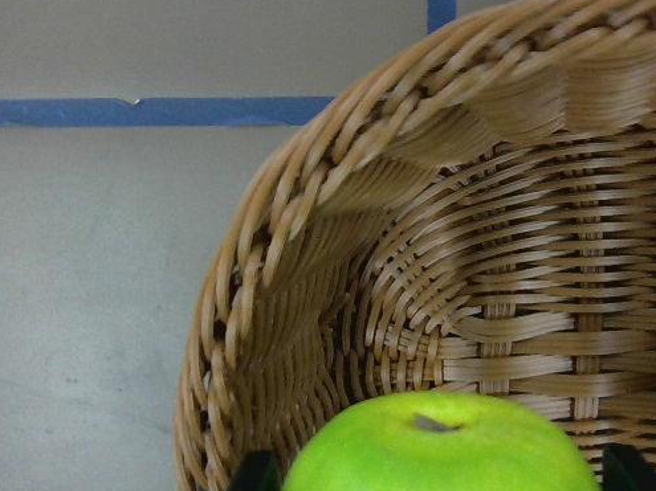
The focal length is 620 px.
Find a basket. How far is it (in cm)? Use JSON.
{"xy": [540, 215], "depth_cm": 20.7}
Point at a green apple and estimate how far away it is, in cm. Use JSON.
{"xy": [424, 478], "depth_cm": 13.0}
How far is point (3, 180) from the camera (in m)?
0.22
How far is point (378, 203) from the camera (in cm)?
18.9
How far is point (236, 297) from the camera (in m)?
0.16
